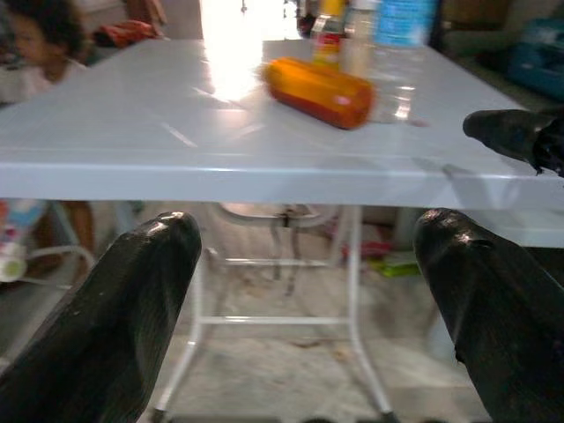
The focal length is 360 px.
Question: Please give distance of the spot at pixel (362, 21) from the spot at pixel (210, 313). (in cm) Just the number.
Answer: 87.6

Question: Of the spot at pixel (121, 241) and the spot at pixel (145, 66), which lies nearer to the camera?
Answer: spot at pixel (121, 241)

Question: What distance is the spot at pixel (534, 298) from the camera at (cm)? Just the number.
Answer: 6.2

